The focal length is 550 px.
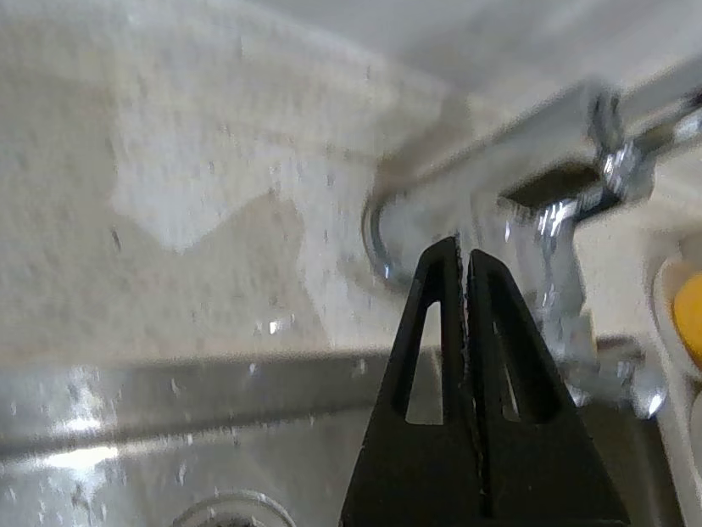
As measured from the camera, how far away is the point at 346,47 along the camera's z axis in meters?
0.21

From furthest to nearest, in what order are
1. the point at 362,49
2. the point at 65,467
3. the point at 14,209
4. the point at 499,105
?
1. the point at 65,467
2. the point at 499,105
3. the point at 362,49
4. the point at 14,209

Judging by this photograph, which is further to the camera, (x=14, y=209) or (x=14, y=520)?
(x=14, y=520)

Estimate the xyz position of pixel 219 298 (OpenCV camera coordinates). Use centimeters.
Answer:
(-4.5, 1.2, 19.8)

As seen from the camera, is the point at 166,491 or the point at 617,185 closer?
the point at 617,185

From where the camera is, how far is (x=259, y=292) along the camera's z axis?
20.9 cm

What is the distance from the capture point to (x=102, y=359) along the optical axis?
0.17 metres

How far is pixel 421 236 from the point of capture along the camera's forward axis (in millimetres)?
239

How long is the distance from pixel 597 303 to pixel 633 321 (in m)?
0.06

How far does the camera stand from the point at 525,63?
24.7cm

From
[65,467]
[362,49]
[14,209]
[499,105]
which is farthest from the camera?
[65,467]

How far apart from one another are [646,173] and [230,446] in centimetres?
33.1

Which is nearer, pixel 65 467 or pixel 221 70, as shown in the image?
pixel 221 70

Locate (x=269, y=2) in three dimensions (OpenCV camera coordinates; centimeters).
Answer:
(-2.7, -8.7, 19.2)

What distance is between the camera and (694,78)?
0.17 metres

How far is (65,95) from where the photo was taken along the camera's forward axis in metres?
0.19

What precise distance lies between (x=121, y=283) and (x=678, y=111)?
19.0 centimetres

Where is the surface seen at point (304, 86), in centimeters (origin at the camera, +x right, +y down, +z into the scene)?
(-1.7, -6.6, 21.2)

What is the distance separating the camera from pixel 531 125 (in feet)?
0.64

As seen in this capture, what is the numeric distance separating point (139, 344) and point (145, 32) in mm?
95

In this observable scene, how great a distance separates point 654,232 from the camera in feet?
1.59

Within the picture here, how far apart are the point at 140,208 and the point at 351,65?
9.4cm

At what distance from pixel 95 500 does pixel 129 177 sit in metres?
0.25
